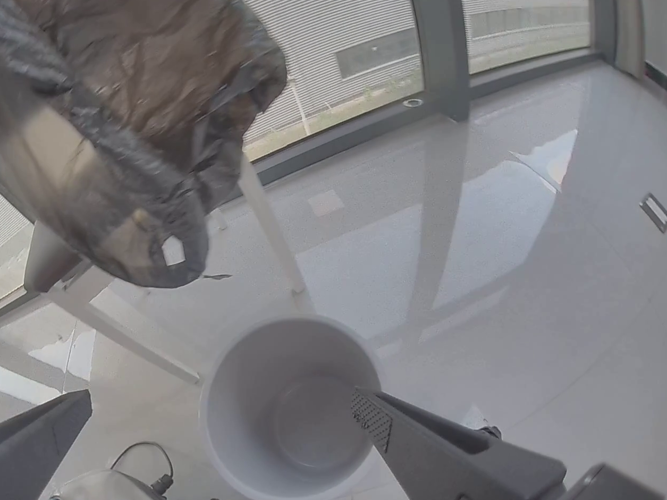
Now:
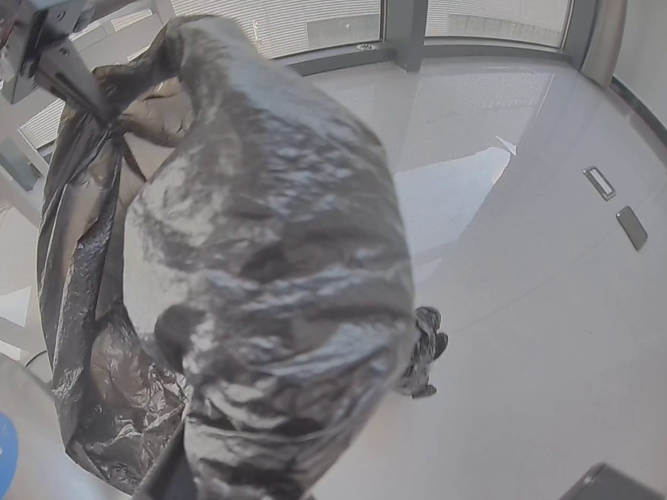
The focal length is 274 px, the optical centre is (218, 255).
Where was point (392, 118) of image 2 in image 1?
[451, 185]
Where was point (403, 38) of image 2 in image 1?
[448, 83]
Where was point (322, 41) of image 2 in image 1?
[368, 103]
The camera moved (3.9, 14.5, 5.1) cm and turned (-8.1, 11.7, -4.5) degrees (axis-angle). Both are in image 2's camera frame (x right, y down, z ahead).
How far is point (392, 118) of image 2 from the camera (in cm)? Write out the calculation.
In image 1: (451, 185)
Lens distortion: too large to triangulate
Depth ≈ 63.6 cm
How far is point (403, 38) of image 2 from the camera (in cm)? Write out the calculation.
In image 1: (448, 83)
Lens distortion: too large to triangulate
Depth ≈ 68.2 cm
